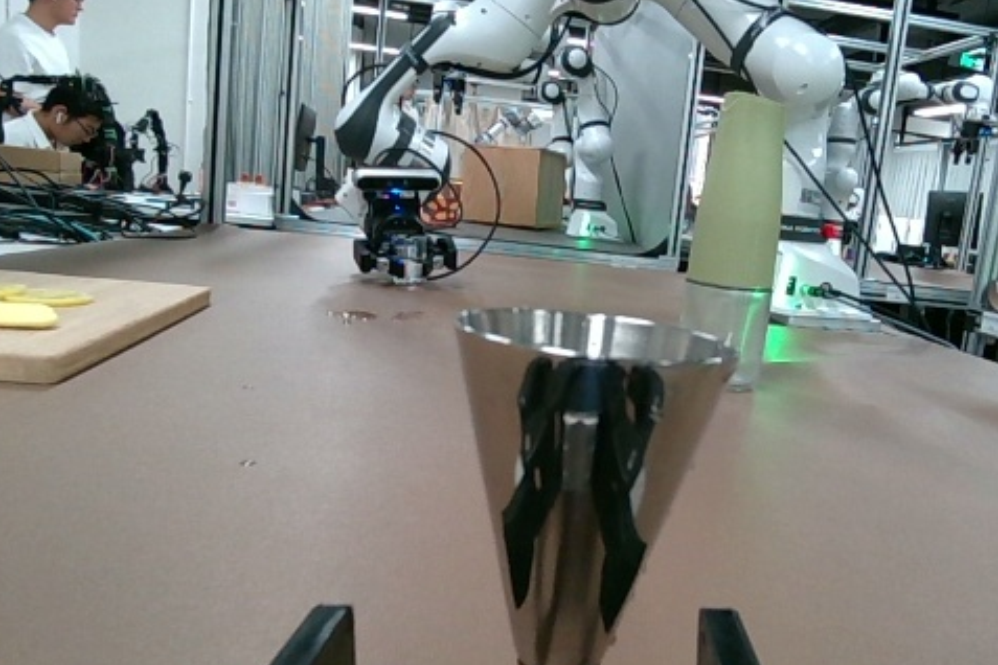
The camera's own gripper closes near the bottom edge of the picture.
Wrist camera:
* **shift to point the gripper at the cup at pixel (568, 490):** right 1 centimetre / up 4 centimetres
